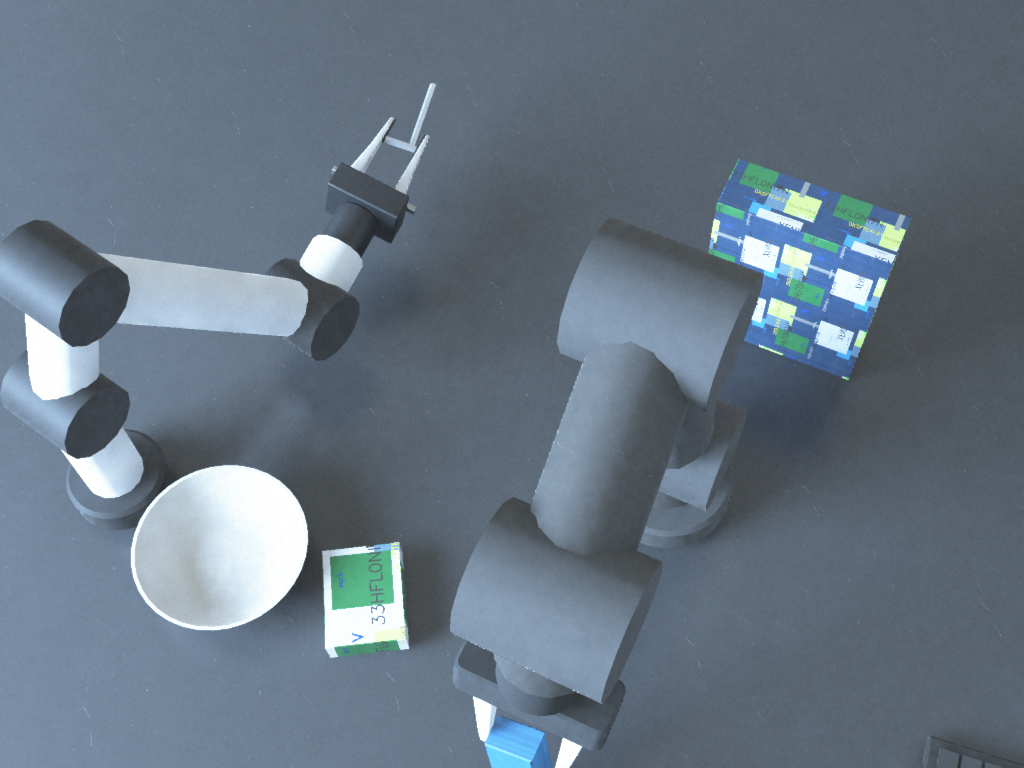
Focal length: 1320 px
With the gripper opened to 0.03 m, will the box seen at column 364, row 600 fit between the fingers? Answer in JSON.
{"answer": false}
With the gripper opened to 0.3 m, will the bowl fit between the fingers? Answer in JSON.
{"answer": true}
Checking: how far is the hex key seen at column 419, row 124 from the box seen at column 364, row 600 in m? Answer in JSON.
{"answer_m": 0.50}
